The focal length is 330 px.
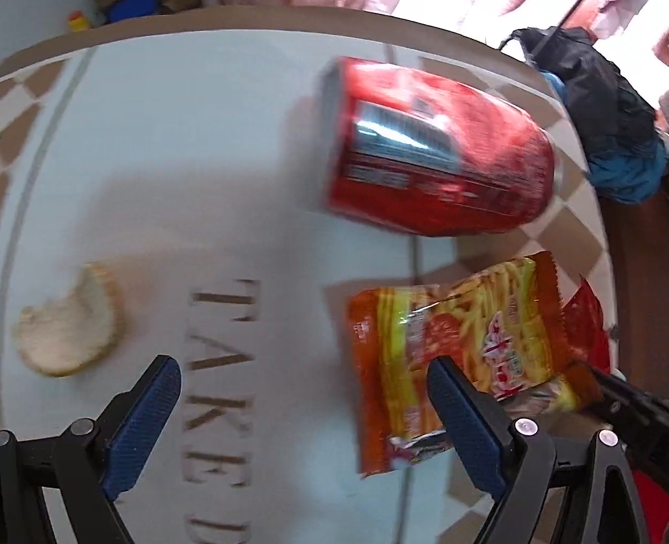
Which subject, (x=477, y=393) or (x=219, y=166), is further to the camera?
(x=219, y=166)

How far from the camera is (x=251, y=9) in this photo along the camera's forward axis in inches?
7.07

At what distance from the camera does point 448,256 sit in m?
0.154

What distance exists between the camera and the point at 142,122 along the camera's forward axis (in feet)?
0.478

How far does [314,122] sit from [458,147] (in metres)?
0.085

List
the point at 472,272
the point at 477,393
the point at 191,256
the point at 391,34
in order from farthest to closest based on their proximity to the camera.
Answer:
the point at 391,34
the point at 472,272
the point at 191,256
the point at 477,393

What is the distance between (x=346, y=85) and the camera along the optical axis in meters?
0.098

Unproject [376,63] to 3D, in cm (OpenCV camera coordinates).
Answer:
(1.8, -7.8, 10.5)

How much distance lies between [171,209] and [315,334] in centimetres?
8.7

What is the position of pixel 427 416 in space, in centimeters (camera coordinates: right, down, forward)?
(3.7, 5.6, 11.6)

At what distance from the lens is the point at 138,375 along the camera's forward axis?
0.119 metres

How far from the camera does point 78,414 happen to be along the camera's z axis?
0.354ft

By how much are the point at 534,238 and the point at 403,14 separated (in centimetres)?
77.6

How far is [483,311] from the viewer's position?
0.127 meters

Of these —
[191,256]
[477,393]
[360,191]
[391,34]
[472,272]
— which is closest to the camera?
[477,393]

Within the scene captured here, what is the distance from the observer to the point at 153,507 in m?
0.105

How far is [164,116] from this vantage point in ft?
0.486

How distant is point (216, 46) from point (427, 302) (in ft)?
0.642

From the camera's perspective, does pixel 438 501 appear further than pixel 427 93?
Yes

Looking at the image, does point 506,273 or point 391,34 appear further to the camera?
point 391,34

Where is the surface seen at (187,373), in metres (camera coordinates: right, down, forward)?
(-0.061, 0.043, 0.123)

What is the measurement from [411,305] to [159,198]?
123 mm

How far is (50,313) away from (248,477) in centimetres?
11.9
